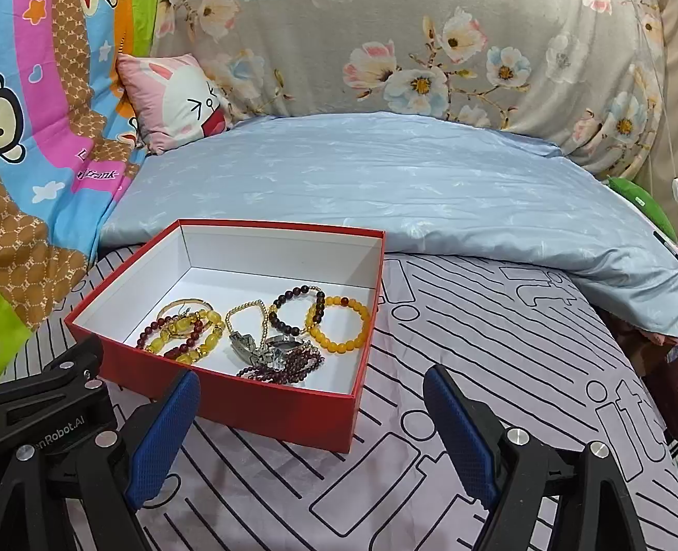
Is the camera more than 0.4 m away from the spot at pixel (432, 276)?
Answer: No.
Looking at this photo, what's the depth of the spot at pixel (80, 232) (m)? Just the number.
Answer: 0.361
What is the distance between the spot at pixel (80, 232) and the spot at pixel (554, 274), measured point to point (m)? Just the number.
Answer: 0.677
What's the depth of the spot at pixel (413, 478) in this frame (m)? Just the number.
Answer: 0.167
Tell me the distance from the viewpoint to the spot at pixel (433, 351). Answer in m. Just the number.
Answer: 0.256
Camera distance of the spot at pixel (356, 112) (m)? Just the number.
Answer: 1.023
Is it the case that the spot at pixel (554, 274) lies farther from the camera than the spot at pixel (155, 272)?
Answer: Yes.
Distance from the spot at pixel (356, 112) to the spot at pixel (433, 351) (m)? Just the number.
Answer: 0.994
